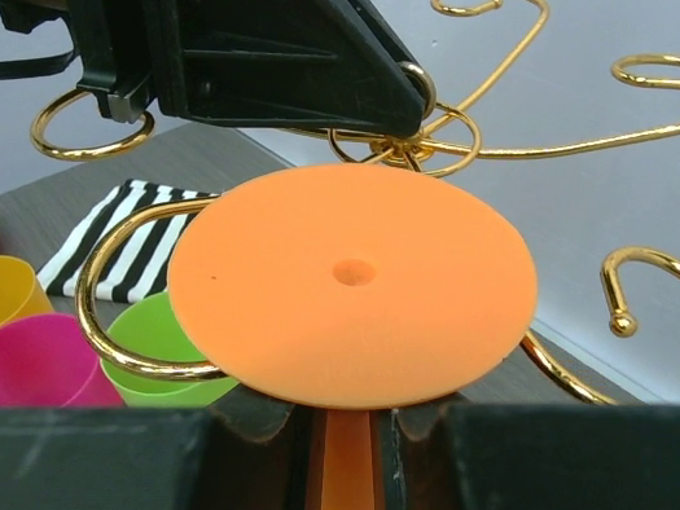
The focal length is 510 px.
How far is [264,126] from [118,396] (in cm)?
23.3

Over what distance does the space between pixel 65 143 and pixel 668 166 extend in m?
0.793

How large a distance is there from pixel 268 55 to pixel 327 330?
0.339ft

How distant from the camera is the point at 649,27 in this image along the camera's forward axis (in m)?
0.348

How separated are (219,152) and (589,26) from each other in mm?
558

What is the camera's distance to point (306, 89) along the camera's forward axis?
0.552ft

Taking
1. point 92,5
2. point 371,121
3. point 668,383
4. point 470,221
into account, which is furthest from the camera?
point 668,383

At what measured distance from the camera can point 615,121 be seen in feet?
1.289

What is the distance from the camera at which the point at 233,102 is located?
17.2cm

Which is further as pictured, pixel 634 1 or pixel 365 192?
pixel 634 1

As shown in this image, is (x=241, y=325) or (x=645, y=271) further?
(x=645, y=271)

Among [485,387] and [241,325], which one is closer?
[241,325]

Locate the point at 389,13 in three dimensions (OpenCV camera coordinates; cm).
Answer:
(5.0, -24.4, 51.4)

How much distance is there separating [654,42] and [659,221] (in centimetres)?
13.9

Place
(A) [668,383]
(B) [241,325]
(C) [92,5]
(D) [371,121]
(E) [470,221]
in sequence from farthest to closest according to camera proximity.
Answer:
(A) [668,383] → (D) [371,121] → (C) [92,5] → (E) [470,221] → (B) [241,325]

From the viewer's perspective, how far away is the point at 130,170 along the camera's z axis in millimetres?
751

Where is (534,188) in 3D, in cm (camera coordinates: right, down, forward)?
(18.5, -6.3, 47.9)

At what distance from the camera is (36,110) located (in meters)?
0.741

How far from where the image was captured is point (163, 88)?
162mm

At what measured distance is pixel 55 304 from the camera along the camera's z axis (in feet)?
1.827

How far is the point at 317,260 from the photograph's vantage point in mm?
107

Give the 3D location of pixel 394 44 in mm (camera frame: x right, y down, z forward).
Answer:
(18, -70, 170)

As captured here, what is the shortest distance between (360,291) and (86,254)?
584mm
